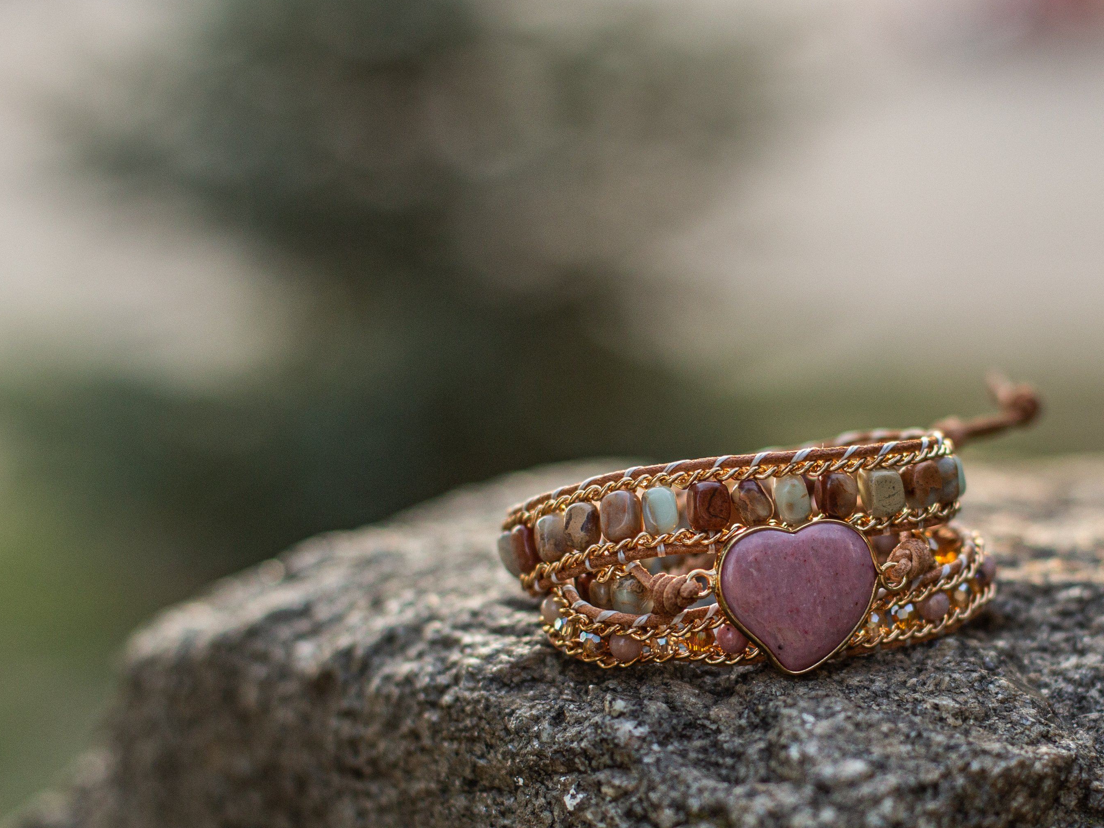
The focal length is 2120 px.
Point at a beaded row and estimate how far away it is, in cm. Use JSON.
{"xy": [720, 511], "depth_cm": 29.2}
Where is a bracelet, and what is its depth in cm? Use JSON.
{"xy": [765, 552], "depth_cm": 28.7}
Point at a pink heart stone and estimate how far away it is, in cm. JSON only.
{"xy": [799, 589], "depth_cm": 28.5}
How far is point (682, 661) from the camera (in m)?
0.290
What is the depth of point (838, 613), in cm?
28.8
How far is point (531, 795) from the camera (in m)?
0.273
